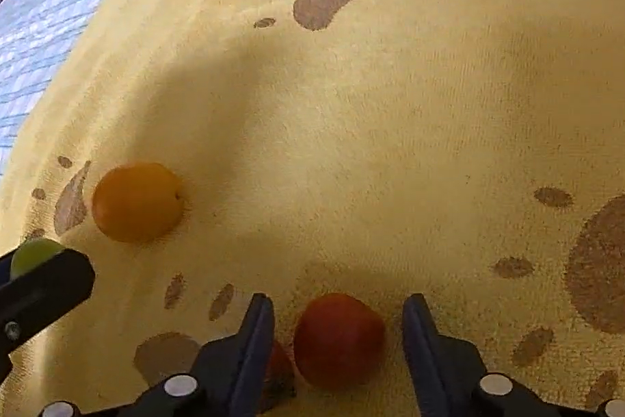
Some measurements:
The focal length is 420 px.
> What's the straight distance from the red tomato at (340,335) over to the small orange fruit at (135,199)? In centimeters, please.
10.2
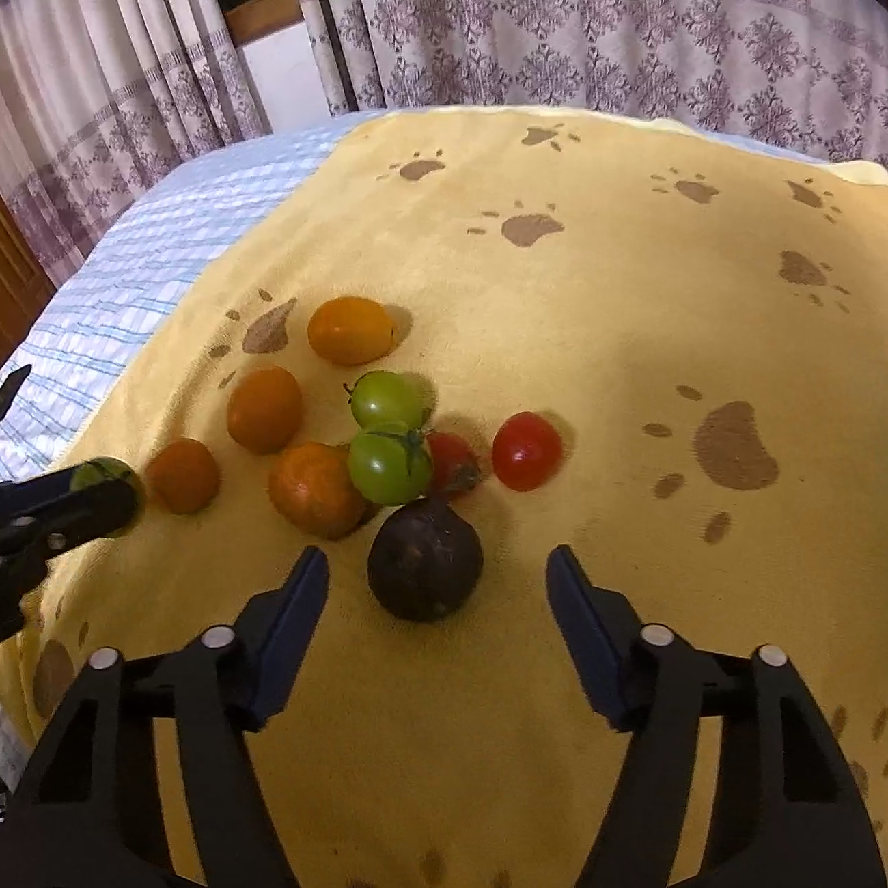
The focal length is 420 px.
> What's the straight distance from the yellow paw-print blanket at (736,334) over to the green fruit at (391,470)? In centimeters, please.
18.2
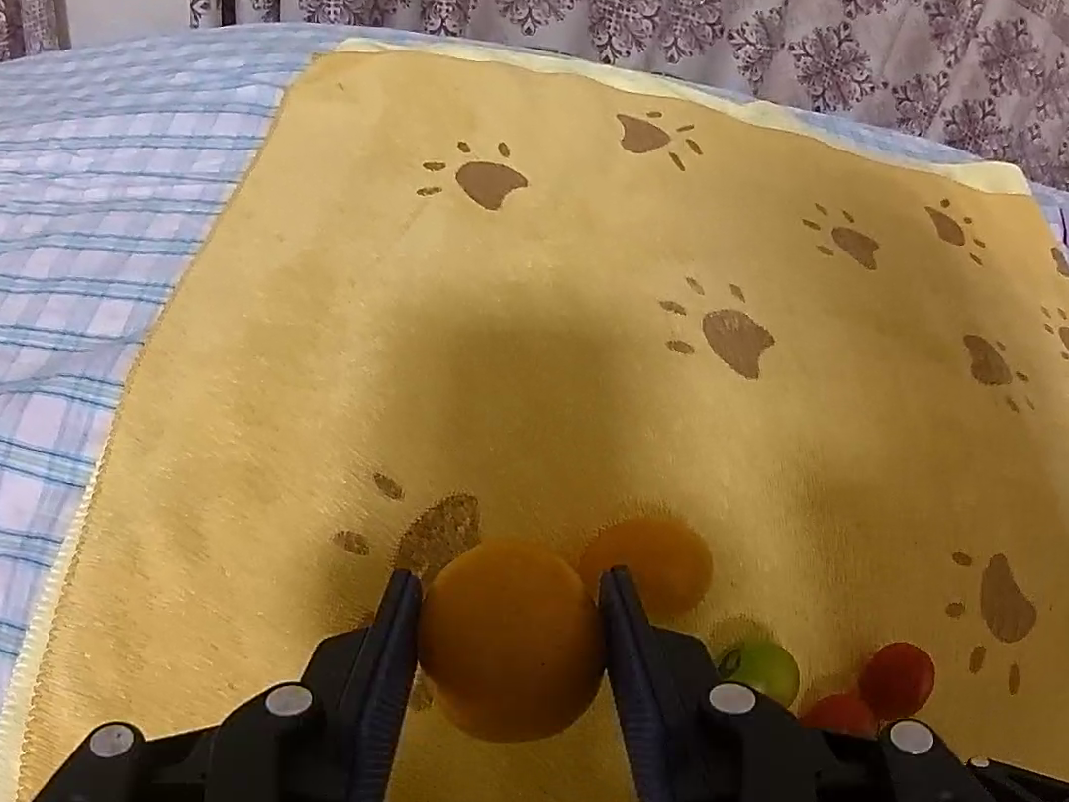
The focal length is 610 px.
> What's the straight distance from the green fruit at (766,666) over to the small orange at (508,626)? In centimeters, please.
10.5
